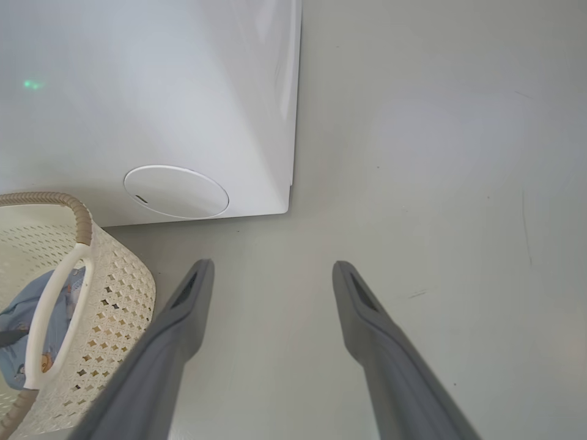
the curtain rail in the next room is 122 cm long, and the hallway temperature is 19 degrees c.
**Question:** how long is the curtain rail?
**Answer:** the curtain rail is 122 cm long.

**Question:** Checking: how far is the basket at (x=117, y=286) from the round cover at (x=176, y=192)? (in meters)
**Answer:** 0.110 m

**Question:** How far back from the lens is the surface at (x=306, y=385)? (in meters)
**Answer:** 0.284 m

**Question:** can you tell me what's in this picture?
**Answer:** a gripper's two grey fingers reach over a plain grey floor, with a white appliance and a cream basket holding some blue fabric off to the left.

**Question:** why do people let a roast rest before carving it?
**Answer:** resting lets the juices settle back into the meat so it stays moist when you cut it.

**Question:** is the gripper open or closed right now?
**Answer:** it's open

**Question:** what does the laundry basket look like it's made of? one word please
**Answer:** plastic

